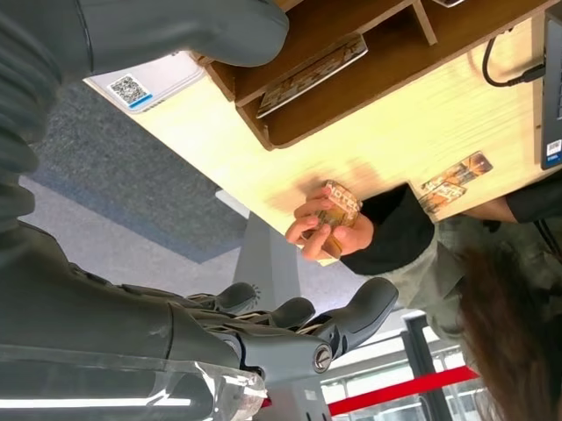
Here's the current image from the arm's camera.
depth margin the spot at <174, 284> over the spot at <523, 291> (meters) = 1.73
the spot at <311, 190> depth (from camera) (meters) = 0.54
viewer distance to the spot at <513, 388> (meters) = 0.60
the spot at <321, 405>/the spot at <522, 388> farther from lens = spot at <321, 405>
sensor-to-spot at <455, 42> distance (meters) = 0.20
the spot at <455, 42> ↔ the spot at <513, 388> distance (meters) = 0.61
